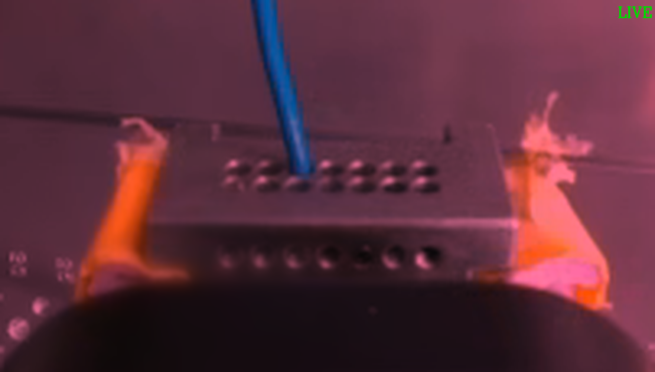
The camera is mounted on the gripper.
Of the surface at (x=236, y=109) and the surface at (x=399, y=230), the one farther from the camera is the surface at (x=236, y=109).
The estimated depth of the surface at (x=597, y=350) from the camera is 8.2 centimeters.
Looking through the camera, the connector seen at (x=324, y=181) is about 11.6 centimeters away.
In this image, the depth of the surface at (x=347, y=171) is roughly 11.8 centimeters.
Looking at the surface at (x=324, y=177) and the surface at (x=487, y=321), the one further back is the surface at (x=324, y=177).
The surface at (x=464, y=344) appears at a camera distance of 8.0 centimeters.
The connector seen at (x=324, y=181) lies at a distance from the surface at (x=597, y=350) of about 4.3 centimeters.
